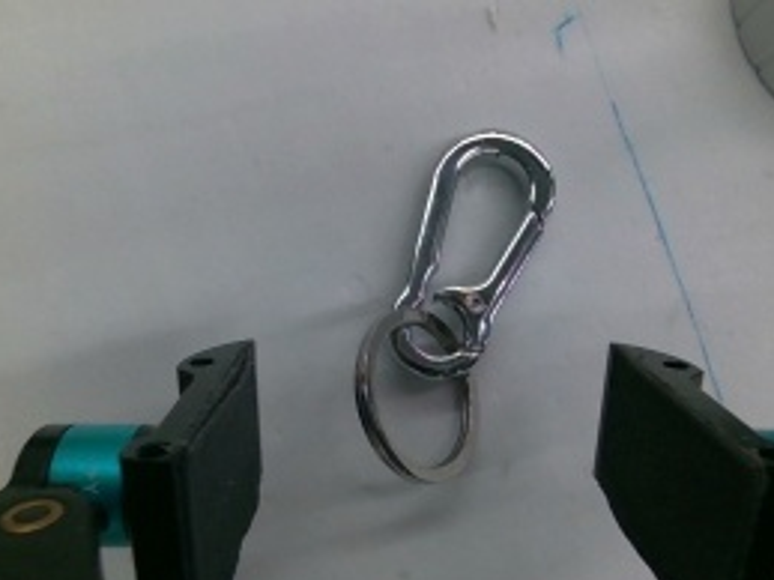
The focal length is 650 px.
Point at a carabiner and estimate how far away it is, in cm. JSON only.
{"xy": [476, 303], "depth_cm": 12.0}
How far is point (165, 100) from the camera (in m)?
0.122
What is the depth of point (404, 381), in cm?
12.0
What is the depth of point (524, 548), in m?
0.119
